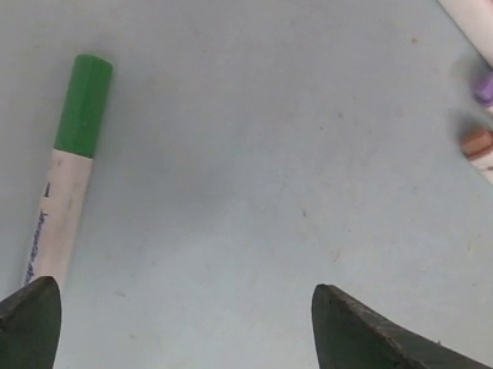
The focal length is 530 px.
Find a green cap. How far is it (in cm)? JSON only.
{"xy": [93, 70], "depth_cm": 16.4}
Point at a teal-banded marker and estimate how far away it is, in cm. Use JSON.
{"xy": [61, 203], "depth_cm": 17.1}
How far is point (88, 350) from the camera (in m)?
0.180
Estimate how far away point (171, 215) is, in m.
0.178
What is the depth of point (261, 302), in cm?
18.6
